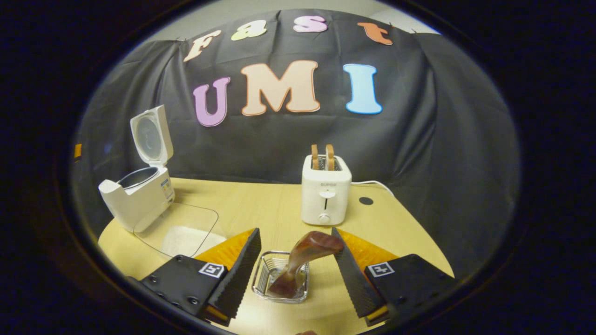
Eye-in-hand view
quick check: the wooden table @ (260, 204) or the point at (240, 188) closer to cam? The wooden table @ (260, 204).
